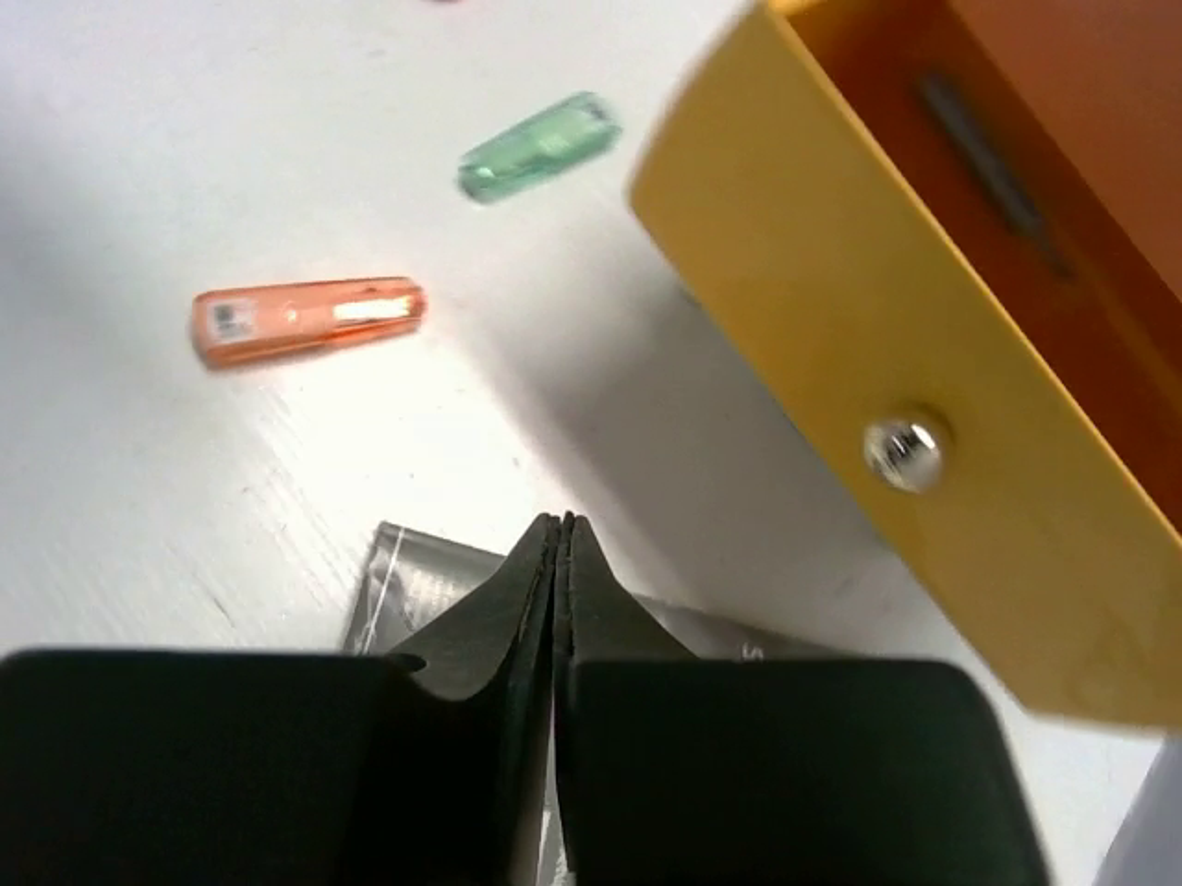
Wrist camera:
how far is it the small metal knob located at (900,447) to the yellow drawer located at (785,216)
The real-world distance between the small metal knob located at (900,447) and the yellow drawer located at (785,216) is approximately 0.067 meters.

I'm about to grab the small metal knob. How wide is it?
A grasp on the small metal knob requires a jaw opening of about 0.019 meters.

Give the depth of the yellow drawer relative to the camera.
The distance between the lens and the yellow drawer is 0.187 meters.

